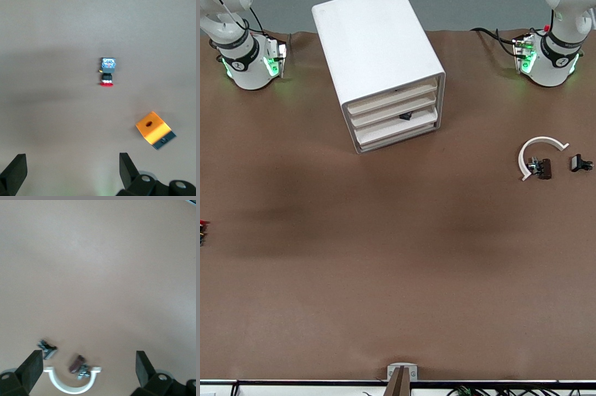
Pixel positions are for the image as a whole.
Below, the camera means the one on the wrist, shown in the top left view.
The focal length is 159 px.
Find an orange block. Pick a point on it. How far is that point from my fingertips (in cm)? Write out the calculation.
Where the fingertips would meet: pixel (73, 156), depth ≈ 16.4 cm
Orange block: pixel (155, 129), depth ≈ 43.7 cm
Forward = object depth - fingertip depth = 43.7 - 16.4 = 27.3 cm
Right of the fingertips ≈ 21.1 cm
Down from the fingertips ≈ 2.8 cm
Distance = √(forward² + right² + down²) = √(27.3² + 21.1² + 2.8²) = 34.6 cm
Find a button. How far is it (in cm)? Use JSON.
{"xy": [107, 71], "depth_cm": 42.3}
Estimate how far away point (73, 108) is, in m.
0.482
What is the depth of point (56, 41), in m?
0.411
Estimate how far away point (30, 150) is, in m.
0.531
